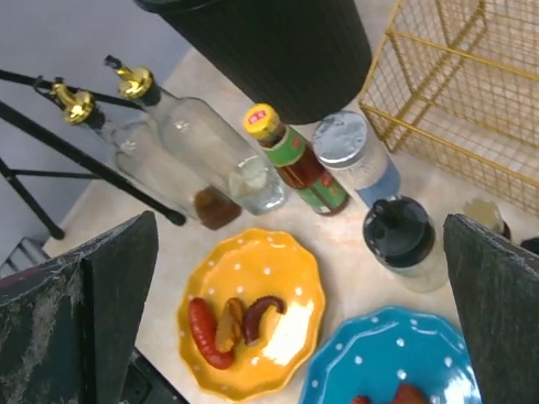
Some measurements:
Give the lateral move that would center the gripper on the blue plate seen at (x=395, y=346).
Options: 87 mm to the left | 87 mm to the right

87 mm to the right

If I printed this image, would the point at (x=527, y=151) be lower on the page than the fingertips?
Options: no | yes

no

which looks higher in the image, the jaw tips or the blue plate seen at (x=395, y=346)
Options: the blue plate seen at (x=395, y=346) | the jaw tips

the jaw tips

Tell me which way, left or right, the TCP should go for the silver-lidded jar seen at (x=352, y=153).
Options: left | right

right

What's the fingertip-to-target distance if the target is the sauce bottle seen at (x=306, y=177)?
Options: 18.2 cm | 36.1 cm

36.1 cm

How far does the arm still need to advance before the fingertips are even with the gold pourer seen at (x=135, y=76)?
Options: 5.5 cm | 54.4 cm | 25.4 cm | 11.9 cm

25.4 cm

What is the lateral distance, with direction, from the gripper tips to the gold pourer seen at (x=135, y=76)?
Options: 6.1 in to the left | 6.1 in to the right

6.1 in to the left

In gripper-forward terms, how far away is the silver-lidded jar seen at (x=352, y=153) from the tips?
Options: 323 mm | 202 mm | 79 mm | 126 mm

202 mm

